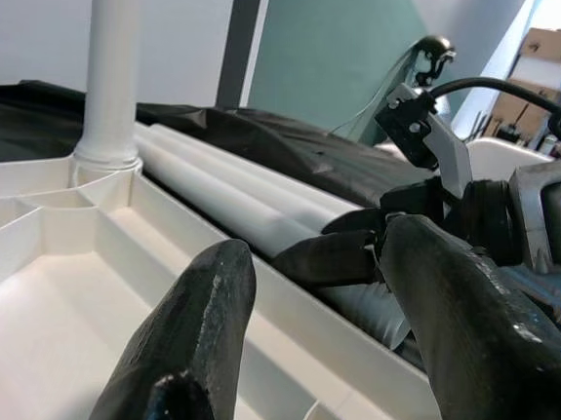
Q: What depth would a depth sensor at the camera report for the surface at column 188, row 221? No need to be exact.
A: Approximately 11 in
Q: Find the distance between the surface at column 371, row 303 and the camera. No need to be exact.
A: Approximately 9 in
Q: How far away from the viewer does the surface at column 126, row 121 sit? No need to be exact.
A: Approximately 12 in
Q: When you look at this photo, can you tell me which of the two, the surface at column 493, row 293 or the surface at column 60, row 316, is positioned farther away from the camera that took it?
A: The surface at column 60, row 316
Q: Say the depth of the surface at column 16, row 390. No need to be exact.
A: Approximately 6 in
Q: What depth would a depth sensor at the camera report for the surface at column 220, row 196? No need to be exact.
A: Approximately 13 in
